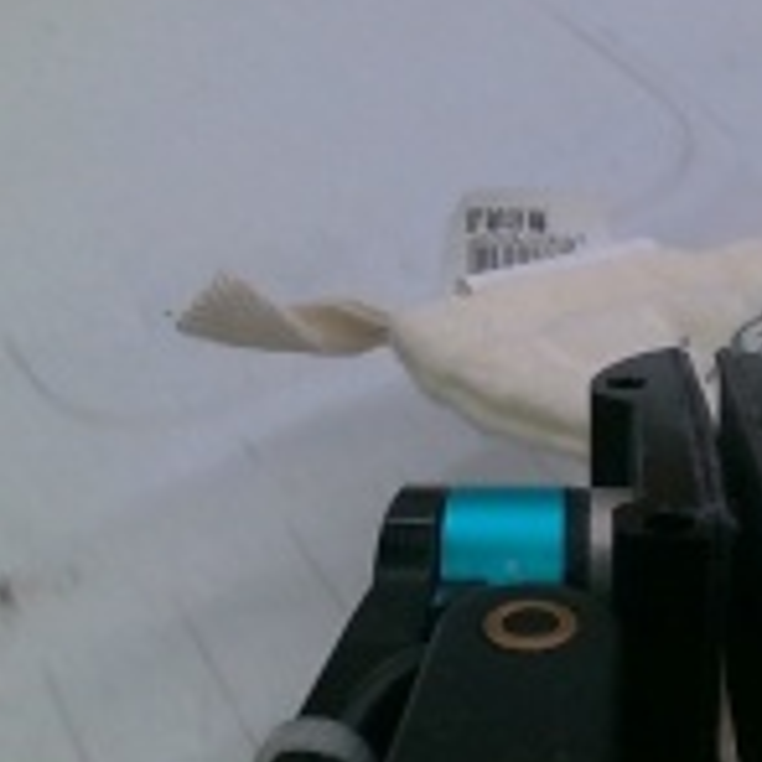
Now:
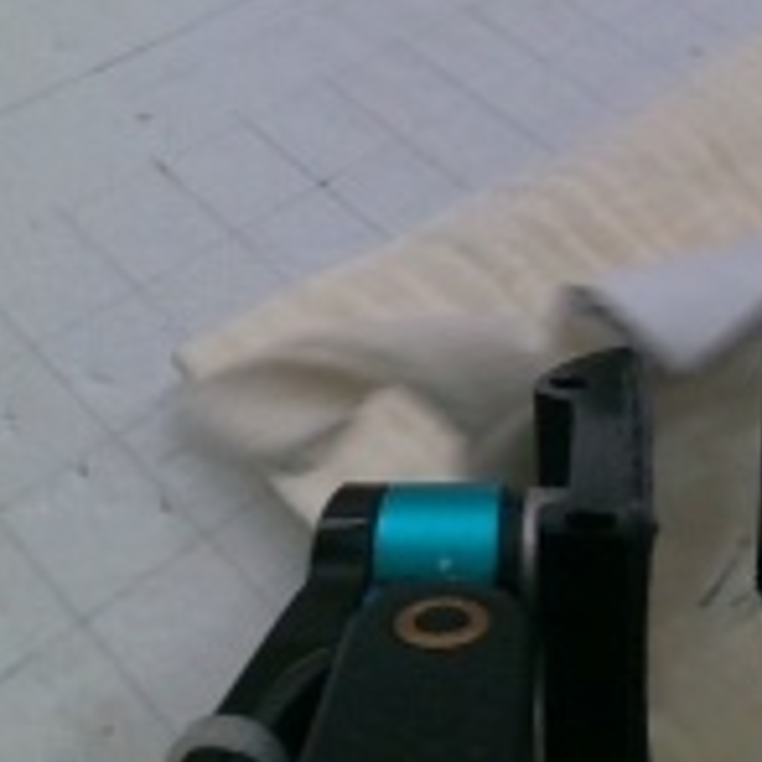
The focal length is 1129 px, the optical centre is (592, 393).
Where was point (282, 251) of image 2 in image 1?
hidden
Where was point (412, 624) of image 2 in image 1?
on the gripper
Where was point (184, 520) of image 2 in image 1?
out of view
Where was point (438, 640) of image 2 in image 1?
on the gripper
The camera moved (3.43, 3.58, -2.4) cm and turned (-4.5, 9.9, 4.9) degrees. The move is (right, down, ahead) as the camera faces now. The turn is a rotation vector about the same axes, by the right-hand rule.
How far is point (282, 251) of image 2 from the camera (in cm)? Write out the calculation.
In image 1: hidden, so can't triangulate
Depth by eye ≈ 19.9 cm
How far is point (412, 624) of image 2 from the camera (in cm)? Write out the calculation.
In image 1: it moves with the camera, so can't triangulate
Depth by eye ≈ 6.9 cm
